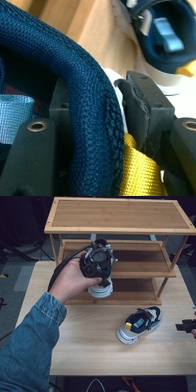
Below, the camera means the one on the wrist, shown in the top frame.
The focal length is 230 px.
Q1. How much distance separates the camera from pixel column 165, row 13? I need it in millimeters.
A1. ~316 mm

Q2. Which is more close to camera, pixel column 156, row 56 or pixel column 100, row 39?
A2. Pixel column 156, row 56

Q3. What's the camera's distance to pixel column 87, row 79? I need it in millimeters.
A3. ~87 mm

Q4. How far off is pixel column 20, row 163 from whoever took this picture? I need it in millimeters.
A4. ~61 mm

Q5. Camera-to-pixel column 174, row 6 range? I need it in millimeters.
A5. ~296 mm

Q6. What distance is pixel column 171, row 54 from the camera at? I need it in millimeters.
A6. ~301 mm

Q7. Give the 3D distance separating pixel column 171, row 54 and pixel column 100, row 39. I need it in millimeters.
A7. ~125 mm

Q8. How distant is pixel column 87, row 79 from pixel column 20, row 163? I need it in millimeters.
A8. ~40 mm

